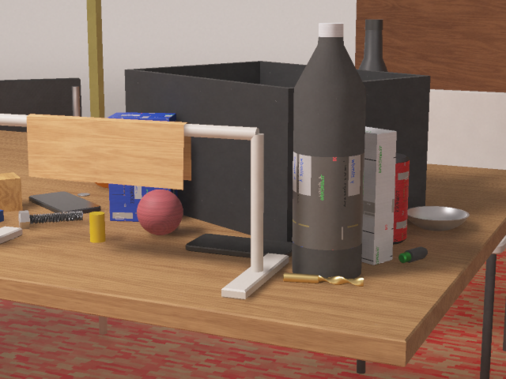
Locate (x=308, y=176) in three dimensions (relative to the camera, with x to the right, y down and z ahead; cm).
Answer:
(6.7, -1.6, 113.9)

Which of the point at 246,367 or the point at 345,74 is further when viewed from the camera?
the point at 246,367

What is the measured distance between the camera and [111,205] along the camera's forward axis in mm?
1451

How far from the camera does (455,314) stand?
3.466 metres

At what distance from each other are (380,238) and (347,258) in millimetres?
87

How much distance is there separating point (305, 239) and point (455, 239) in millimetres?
298

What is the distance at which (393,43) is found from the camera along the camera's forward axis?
19.384 ft

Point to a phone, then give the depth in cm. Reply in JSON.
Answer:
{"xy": [64, 203], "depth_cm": 154.1}

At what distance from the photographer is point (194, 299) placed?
1.090 m

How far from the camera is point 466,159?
10.043ft

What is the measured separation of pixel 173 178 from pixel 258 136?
12.3cm

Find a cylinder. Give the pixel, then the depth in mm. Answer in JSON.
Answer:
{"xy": [97, 227], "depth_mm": 1328}

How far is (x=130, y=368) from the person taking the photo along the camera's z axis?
2.972 metres

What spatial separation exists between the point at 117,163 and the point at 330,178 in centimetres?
27.0

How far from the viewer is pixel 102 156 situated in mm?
1192

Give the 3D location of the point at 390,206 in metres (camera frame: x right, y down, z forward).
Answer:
(0.180, 0.022, 1.230)

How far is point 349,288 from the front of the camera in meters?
1.131

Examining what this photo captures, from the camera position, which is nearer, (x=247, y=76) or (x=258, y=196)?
(x=258, y=196)

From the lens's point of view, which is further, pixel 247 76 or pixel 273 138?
pixel 247 76
